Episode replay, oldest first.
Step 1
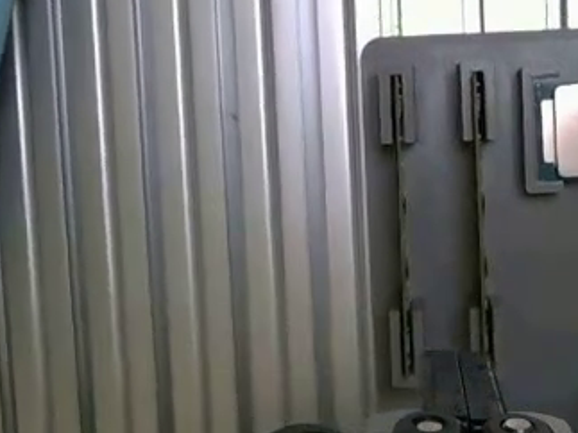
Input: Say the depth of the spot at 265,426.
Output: 361 mm
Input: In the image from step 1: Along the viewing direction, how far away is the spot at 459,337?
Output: 331 mm
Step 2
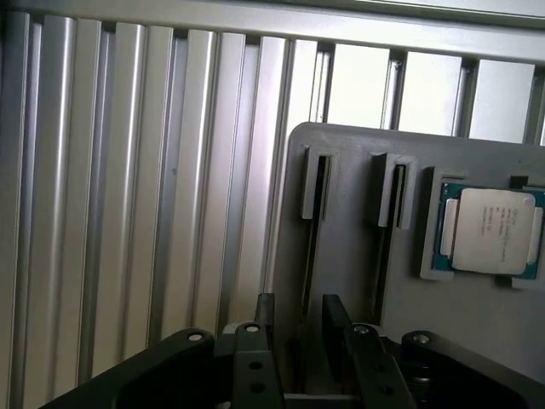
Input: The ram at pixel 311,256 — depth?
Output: 181 mm
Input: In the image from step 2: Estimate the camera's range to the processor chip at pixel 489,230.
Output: 166 mm
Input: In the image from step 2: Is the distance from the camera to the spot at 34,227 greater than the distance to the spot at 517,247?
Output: yes
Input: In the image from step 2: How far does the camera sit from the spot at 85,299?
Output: 195 mm
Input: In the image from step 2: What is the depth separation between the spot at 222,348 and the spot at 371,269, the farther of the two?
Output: 79 mm
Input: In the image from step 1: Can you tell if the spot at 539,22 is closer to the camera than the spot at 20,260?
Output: yes
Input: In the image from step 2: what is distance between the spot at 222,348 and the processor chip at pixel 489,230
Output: 142 mm
